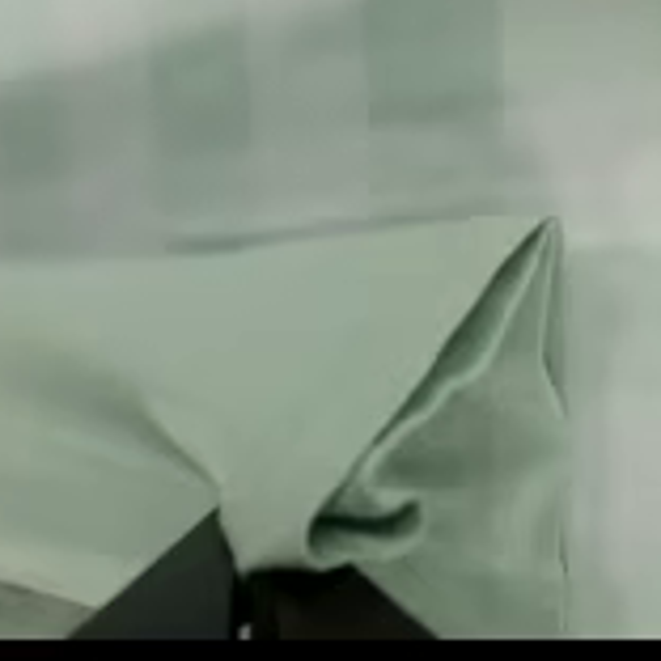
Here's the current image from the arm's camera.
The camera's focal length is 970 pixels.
<question>How much deeper does the surface at (129,40) sit in the image than the surface at (608,421)? I need it in millimetres.</question>
<answer>52</answer>
<question>How much deeper does the surface at (650,447) sit in the image than the surface at (209,582)? I need it in millimetres.</question>
<answer>114</answer>
<question>how far the surface at (552,146) from the surface at (129,40)
I need it in millimetres.</question>
<answer>147</answer>
<question>How far apart, point to point, are the surface at (650,447) and the surface at (608,421)? I need it in millimetres.</question>
<answer>12</answer>
<question>What's the 3D distance the surface at (608,519) to the surface at (209,582)? I need it in millimetres.</question>
<answer>155</answer>
